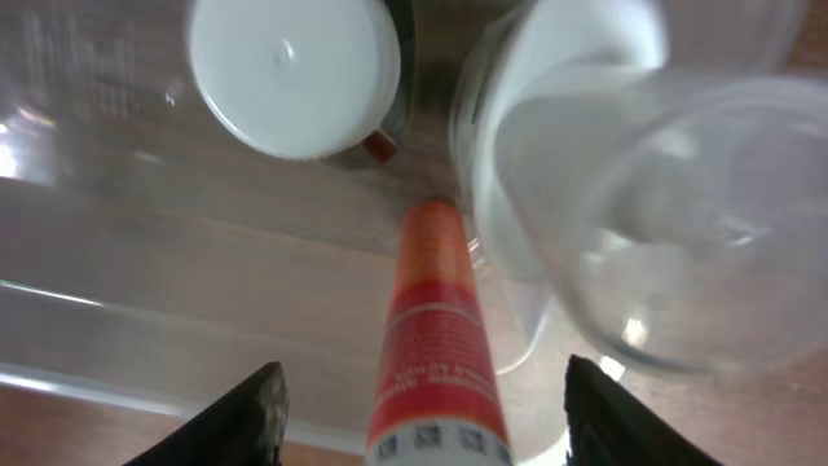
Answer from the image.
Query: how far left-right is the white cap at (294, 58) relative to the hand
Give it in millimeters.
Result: 17 millimeters left, approximately.
